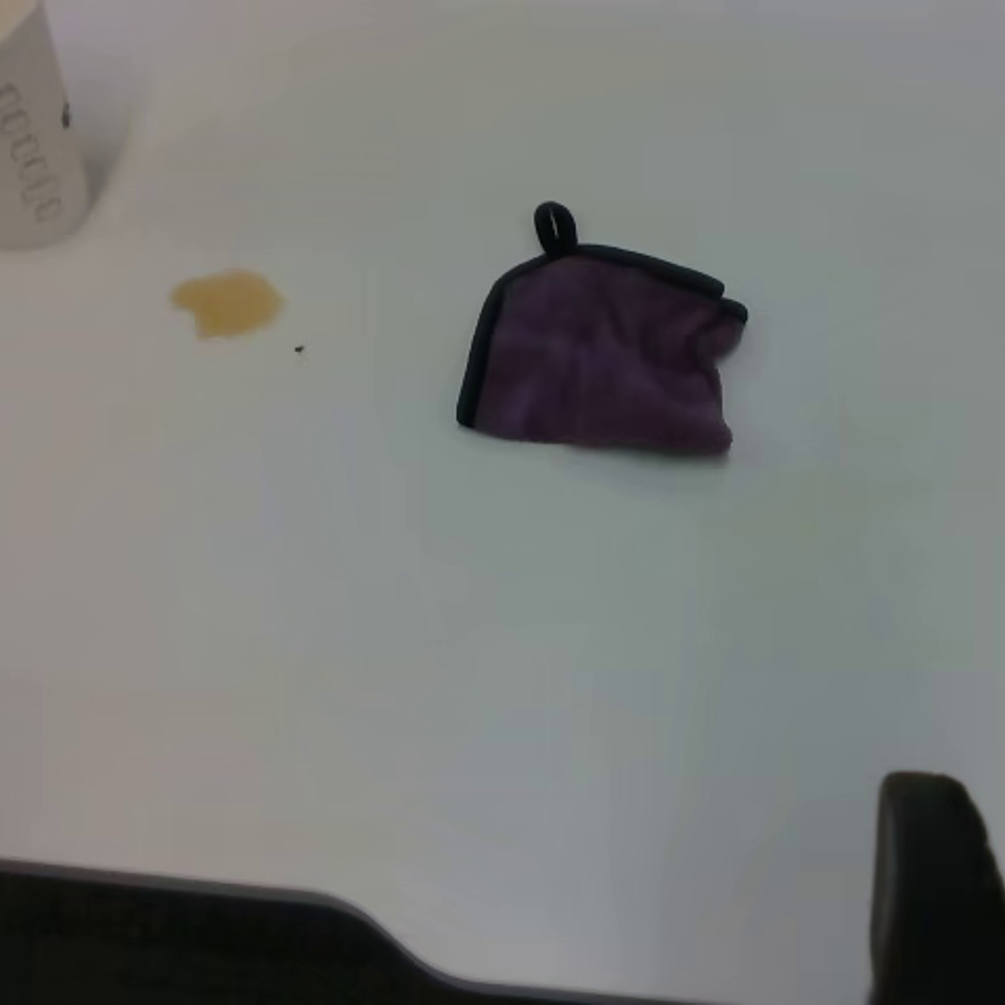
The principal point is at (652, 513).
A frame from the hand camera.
Q1. I need the 3D location of the rag in the camera's coordinate frame (x right, y down, z forward). What is it in millimeters?
A1. -22, -60, 566

Q2. Determine the vector, in millimeters, from the camera's origin to the stain, with components along x right, y down, z forward.
A2. -196, -95, 590

